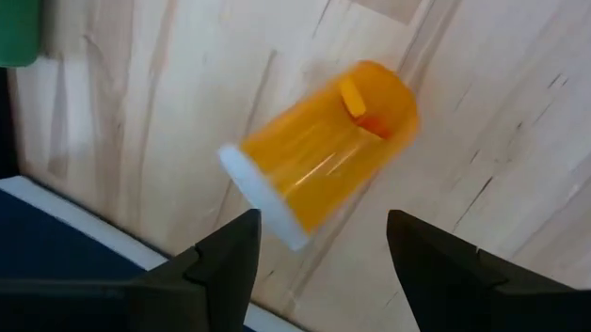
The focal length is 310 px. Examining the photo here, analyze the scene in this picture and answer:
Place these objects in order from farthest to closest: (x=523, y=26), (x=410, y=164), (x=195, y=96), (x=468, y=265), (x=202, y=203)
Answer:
(x=202, y=203) > (x=195, y=96) > (x=410, y=164) > (x=523, y=26) > (x=468, y=265)

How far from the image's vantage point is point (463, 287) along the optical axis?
65mm

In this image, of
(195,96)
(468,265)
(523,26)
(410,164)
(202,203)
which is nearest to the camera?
(468,265)

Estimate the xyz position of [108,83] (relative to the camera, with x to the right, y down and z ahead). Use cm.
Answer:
(-11.3, -5.0, 18.6)

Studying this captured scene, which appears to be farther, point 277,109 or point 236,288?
point 277,109

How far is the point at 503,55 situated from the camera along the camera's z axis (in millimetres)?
117

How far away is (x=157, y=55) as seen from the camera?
0.167 m

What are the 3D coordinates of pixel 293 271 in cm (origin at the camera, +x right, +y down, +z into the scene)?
(-0.2, 6.8, 19.8)

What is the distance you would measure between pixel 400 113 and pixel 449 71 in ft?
0.085

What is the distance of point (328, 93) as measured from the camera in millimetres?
124

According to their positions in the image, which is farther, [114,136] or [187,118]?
[114,136]

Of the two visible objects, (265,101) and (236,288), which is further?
(265,101)

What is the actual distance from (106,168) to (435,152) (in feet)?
0.696

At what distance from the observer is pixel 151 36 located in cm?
16.4

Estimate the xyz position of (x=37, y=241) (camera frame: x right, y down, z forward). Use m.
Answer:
(-0.165, 0.048, 0.195)

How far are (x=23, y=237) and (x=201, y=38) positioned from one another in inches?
6.76

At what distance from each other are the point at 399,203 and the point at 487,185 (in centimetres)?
4.0

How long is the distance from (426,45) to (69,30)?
0.196 metres

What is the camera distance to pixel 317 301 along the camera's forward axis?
0.661 ft

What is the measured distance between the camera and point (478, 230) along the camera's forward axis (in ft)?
0.484

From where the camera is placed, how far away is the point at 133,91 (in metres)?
0.182

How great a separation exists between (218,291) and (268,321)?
16.2cm

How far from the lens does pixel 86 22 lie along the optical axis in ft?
0.569
